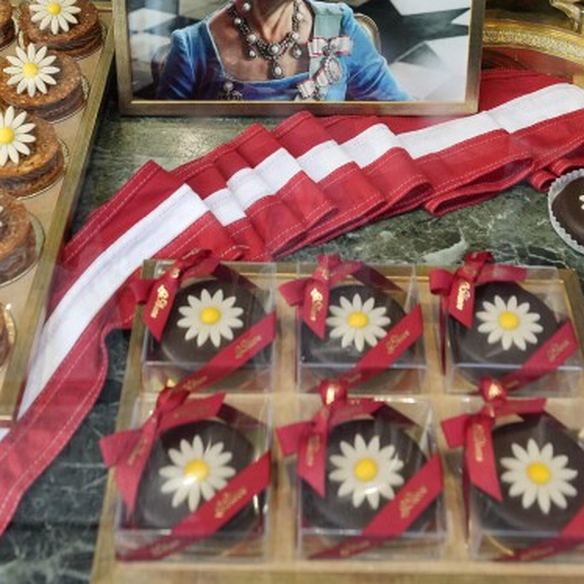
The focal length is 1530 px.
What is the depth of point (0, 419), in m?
0.725
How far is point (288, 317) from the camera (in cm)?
77.5
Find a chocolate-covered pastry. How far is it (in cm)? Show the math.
Location: (534, 483)
Edges: (502, 545), (564, 428)
Size in the image = sqrt((564 - 502)^2 + (545 - 428)^2) = 132 px
Real size: about 6.0 cm
Depth = focal length * real size / size in the image = 1530 * 6.0 / 132 = 69.5 cm
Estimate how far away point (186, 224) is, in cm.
82.6
